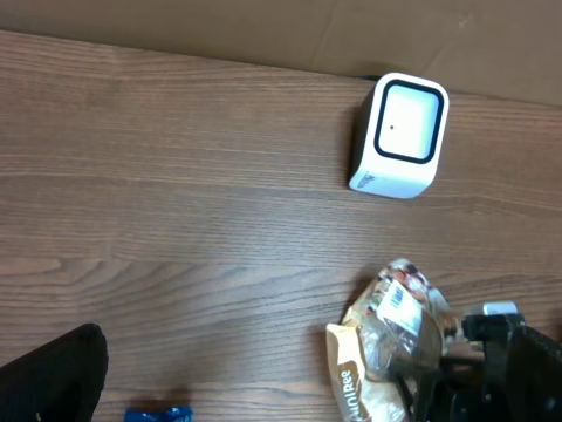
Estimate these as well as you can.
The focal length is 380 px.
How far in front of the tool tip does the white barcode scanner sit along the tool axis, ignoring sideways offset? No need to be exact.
Roughly 35 cm.
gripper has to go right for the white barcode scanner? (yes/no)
Yes
